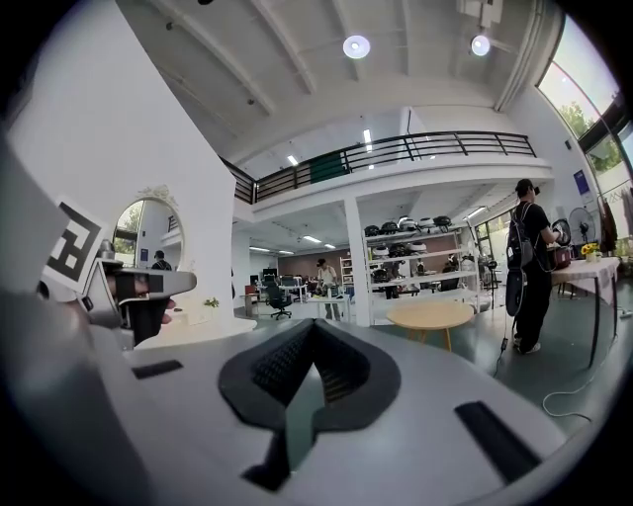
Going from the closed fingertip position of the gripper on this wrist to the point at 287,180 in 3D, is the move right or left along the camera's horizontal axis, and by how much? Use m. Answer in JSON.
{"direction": "left", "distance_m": 0.709}

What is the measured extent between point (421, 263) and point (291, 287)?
16.594 ft

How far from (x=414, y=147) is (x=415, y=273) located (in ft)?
14.959

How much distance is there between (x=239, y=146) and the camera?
3.962 metres

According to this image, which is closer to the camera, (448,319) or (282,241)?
(448,319)

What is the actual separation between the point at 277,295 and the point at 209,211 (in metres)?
3.539

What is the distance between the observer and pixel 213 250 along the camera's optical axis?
40.66 inches

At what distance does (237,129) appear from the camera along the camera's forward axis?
355.1 centimetres

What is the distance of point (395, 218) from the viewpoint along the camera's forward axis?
12.740 ft

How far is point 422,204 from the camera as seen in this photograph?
2.866m

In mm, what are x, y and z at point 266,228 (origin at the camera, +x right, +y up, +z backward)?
(-1499, 545, -4241)

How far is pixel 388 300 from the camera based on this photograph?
2.931 metres

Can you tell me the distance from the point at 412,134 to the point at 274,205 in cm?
336.2

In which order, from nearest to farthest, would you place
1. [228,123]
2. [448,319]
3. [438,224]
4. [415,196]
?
[448,319] < [438,224] < [415,196] < [228,123]

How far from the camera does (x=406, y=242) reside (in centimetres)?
233.1

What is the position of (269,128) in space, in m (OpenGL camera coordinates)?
(-1.399, 3.450, -3.571)

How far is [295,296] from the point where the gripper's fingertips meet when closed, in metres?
5.838

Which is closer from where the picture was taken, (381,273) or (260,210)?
(381,273)

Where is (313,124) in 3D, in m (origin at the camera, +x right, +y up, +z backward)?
(-0.120, 3.235, -3.263)

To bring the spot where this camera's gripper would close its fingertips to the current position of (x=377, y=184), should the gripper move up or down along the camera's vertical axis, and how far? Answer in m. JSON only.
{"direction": "up", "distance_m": 1.156}

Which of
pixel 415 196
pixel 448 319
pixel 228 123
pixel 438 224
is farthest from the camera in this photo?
pixel 228 123

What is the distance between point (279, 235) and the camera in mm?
4870

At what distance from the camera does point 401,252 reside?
2.246m

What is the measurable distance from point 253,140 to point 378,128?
3798 mm

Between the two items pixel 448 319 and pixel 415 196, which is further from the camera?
pixel 415 196

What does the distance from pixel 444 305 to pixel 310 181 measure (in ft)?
10.021

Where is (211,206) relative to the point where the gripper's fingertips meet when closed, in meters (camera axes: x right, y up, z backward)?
(-0.857, 0.388, -0.935)
